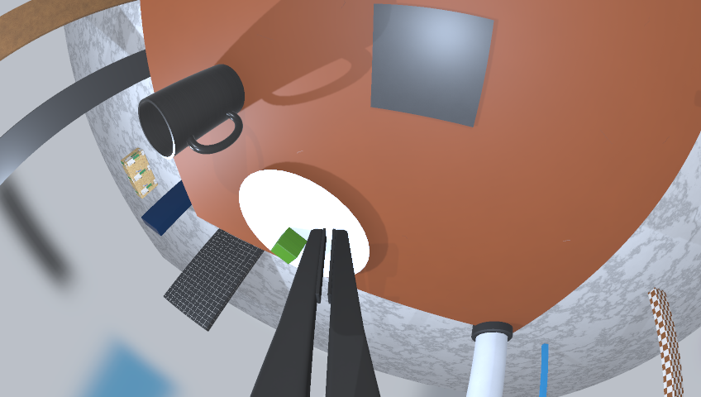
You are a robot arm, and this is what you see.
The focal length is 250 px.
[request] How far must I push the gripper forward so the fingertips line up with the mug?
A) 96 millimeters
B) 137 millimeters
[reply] B
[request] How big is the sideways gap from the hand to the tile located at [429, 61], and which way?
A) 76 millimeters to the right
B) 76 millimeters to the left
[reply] A
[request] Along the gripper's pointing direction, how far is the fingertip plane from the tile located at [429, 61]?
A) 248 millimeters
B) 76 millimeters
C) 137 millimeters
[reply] C
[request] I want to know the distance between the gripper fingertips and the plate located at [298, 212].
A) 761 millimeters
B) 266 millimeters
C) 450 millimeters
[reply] B
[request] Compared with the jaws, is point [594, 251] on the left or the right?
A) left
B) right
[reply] B
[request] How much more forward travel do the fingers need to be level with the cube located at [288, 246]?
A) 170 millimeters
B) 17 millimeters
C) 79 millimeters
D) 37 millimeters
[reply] A
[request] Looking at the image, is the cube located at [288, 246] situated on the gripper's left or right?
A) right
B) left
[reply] B
